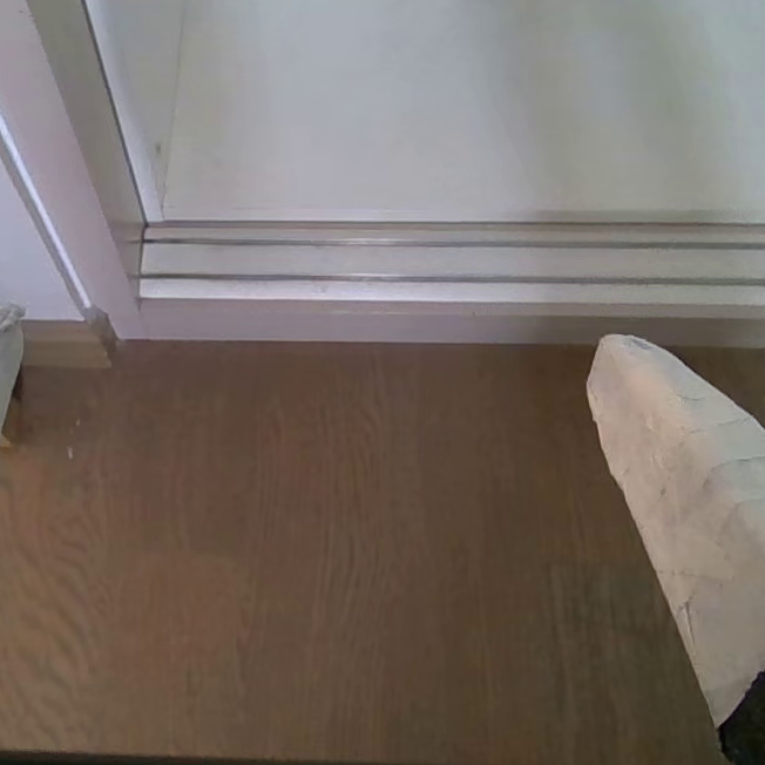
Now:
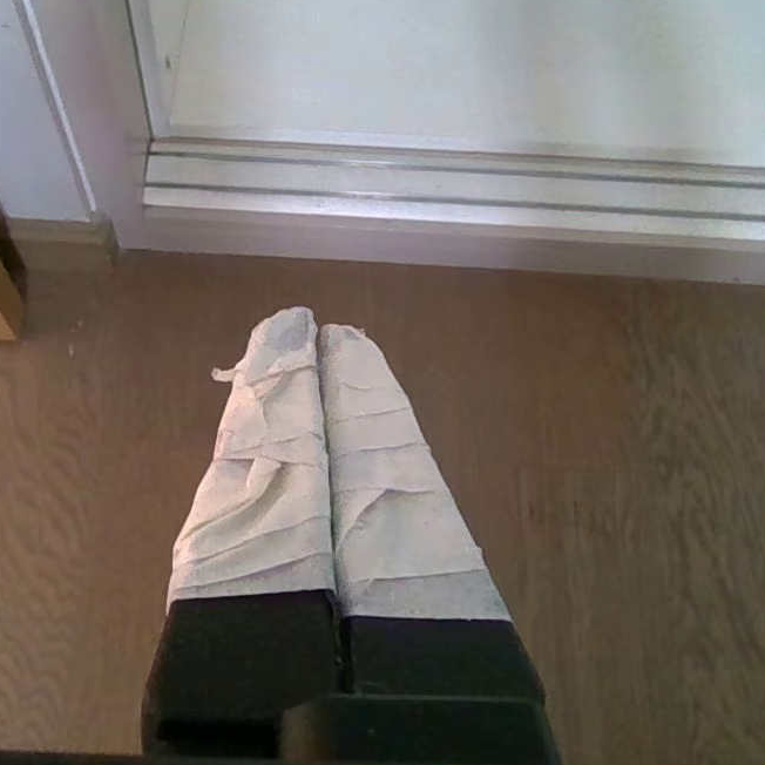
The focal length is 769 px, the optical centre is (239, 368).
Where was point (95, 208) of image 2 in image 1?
[89, 304]
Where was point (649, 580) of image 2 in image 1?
[697, 686]
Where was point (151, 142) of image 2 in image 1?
[145, 228]
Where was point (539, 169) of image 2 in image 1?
[555, 239]
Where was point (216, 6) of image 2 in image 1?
[206, 76]
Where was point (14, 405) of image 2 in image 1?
[14, 517]
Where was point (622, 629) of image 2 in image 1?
[671, 743]
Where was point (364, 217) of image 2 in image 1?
[372, 301]
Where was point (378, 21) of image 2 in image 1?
[377, 84]
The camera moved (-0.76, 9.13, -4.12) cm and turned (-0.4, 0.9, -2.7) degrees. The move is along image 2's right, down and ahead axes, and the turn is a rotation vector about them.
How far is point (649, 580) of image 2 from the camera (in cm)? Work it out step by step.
Same point in image 1: (697, 686)
Lens distortion: small
Without the rotation = (697, 686) rotated by (0.4, -0.9, 2.7) degrees = (664, 698)
Parallax in y = 698 - 580 = 118 px
Pixels from centre = 698 - 368 = 330 px
Depth = (focal length · move down - pixels from centre · move ahead) / parallax = (769 · 9.13 - 330 · (-4.12)) / 118 = (7020.97 - (-1359.6)) / 118 = 8380.57 / 118 = 71.0 cm
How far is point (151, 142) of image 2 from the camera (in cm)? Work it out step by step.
Same point in image 1: (145, 228)
Lens distortion: small
Without the rotation = (145, 228) rotated by (0.4, -0.9, 2.7) degrees = (139, 218)
Parallax in y = 218 - 142 = 76 px
Pixels from centre = 218 - 368 = -150 px
Depth = (focal length · move down - pixels from centre · move ahead) / parallax = (769 · 9.13 - (-150) · (-4.12)) / 76 = (7020.97 - 618) / 76 = 6402.97 / 76 = 84.2 cm
